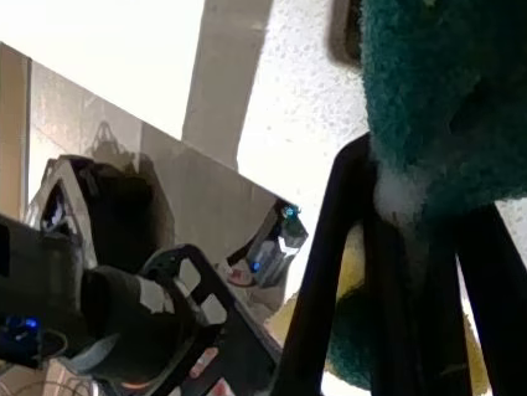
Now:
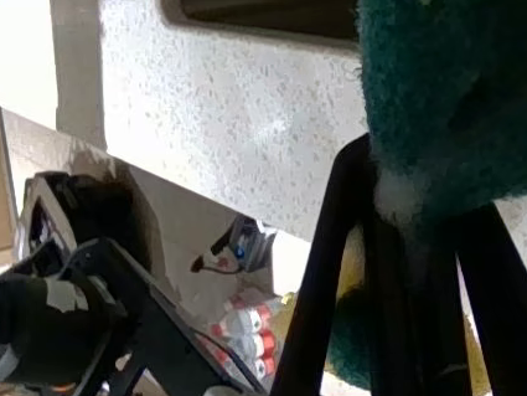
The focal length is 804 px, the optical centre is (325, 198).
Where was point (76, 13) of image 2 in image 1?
[224, 29]
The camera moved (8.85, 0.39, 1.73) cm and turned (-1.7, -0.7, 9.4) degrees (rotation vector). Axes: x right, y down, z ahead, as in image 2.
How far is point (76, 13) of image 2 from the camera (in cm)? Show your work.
Same point in image 1: (224, 29)
Lens distortion: small
Without the rotation = (224, 29) rotated by (1.7, 0.7, -9.4) degrees = (205, 22)
Disparity in x = 205 - 76 = 129 px
Pixels from centre = 205 - 325 = -120 px
Depth = (focal length * move right - pixels from centre * move ahead) / disparity = (804 * 8.85 - (-120) * 1.73) / 129 = (7115.4 - (-207.6)) / 129 = 7323 / 129 = 56.8 cm
